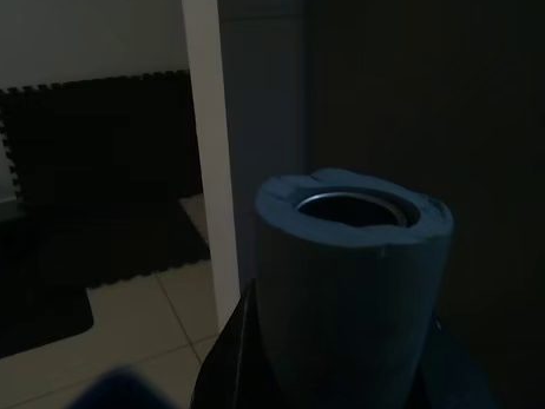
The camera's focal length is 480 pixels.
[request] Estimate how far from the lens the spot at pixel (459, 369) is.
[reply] 67 millimeters
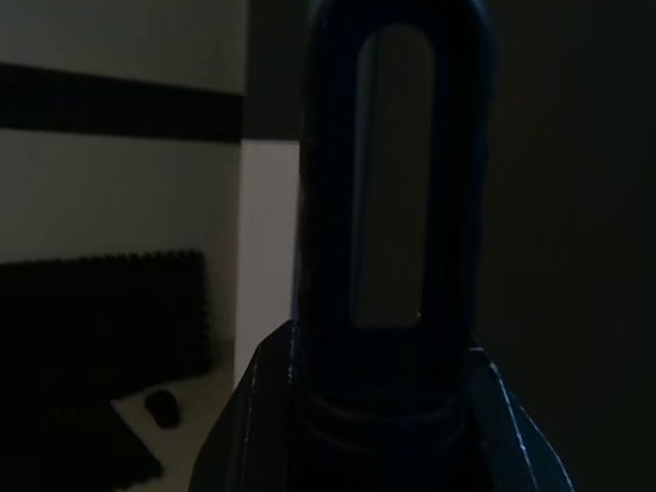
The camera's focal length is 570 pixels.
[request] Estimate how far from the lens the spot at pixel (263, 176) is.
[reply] 937 millimeters
